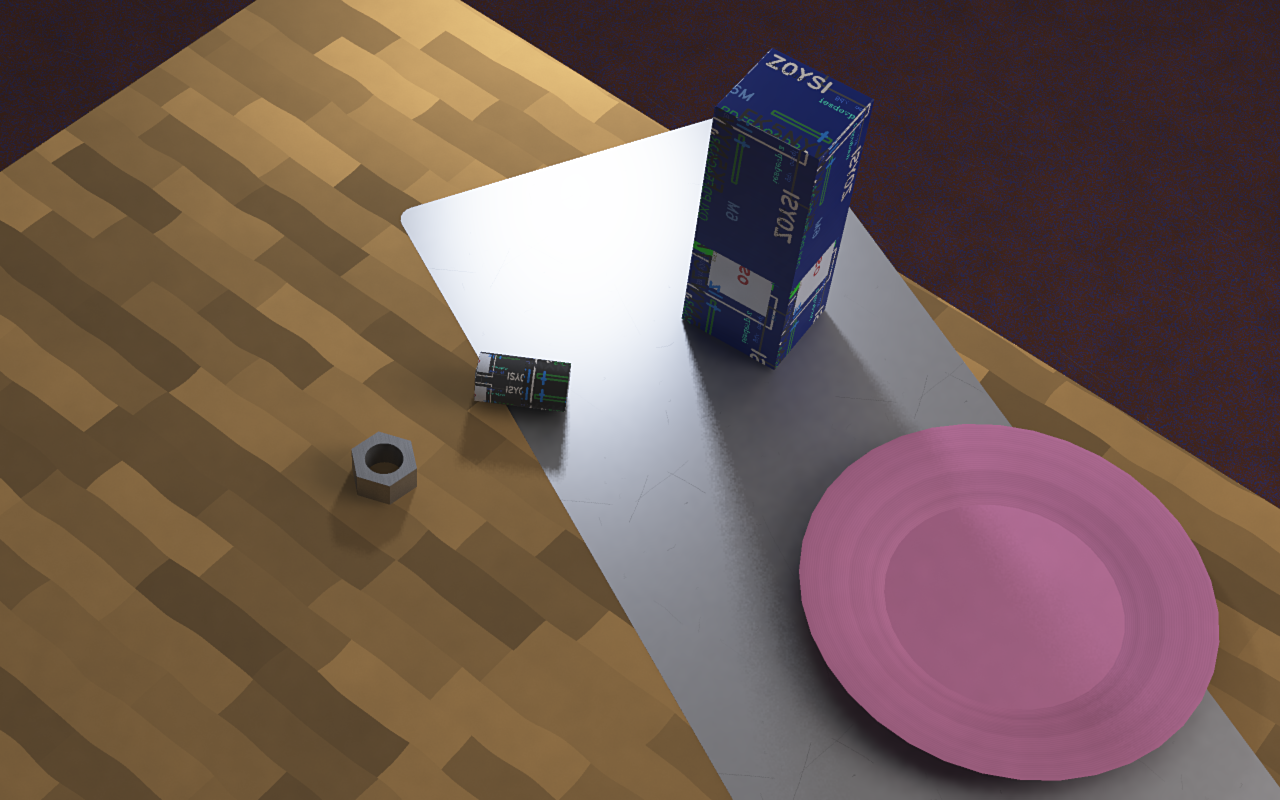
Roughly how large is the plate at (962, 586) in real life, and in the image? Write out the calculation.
True size: about 26.6 cm
Edges: (805, 534), (1213, 670)
Size in pixels = sqrt((1213 - 805)^2 + (670 - 534)^2) = 430 px
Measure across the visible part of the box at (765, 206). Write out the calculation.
True size: about 10.2 cm
Edges: (701, 192), (844, 225)
Size in pixels = sqrt((844 - 701)^2 + (225 - 192)^2) = 147 px
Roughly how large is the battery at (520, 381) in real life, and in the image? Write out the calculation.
True size: about 6.1 cm
Edges: (475, 376), (568, 387)
Size in pixels = sqrt((568 - 475)^2 + (387 - 376)^2) = 94 px
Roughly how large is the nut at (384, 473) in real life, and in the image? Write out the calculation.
True size: about 4.6 cm
Edges: (384, 433), (384, 502)
Size in pixels = 502 - 433 = 69 px
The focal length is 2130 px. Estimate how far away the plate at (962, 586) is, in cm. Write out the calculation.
Distance = focal length * true size / size in pixels = 2130 * 26.6 / 430 = 131.8 cm
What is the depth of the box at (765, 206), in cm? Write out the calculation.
Distance = focal length * true size / size in pixels = 2130 * 10.2 / 147 = 147.8 cm
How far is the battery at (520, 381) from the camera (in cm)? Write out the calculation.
Distance = focal length * true size / size in pixels = 2130 * 6.1 / 94 = 138.2 cm
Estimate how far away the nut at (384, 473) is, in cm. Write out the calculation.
Distance = focal length * true size / size in pixels = 2130 * 4.6 / 69 = 142.0 cm
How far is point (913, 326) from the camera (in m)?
1.501
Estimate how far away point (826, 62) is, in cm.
296.9
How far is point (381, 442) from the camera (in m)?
1.372
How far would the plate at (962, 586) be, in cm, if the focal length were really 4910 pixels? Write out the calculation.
Distance = focal length * true size / size in pixels = 4910 * 26.6 / 430 = 303.7 cm
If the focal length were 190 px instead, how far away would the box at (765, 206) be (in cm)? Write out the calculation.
Distance = focal length * true size / size in pixels = 190 * 10.2 / 147 = 13.2 cm
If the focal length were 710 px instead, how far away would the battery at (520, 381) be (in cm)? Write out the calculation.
Distance = focal length * true size / size in pixels = 710 * 6.1 / 94 = 46.1 cm
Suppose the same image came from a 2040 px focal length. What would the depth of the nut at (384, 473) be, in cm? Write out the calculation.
Distance = focal length * true size / size in pixels = 2040 * 4.6 / 69 = 136.0 cm
